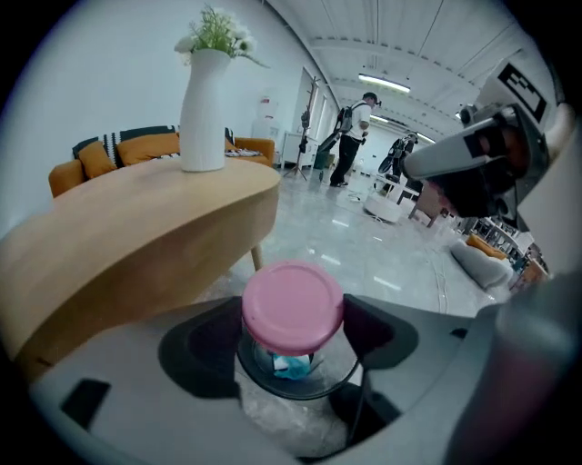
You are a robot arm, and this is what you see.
How far is the spot at pixel (355,272) from where the picture was taken? Measure in cm. Digits only.
68.6

Need the closer of the spot at pixel (326,200) and the jar seen at (293,308) to the camera.
jar seen at (293,308)

Taking 70 cm as the threshold, is the spot at pixel (309,229) beyond it from the camera? Write 1 for yes and 0 for no.
1

Is the gap between the camera and the spot at pixel (324,116) smaller than 200 cm? Write 1 for yes and 0 for no.
0

Estimate depth: the spot at pixel (265,304). Measure in cm. Digits only.
8.2

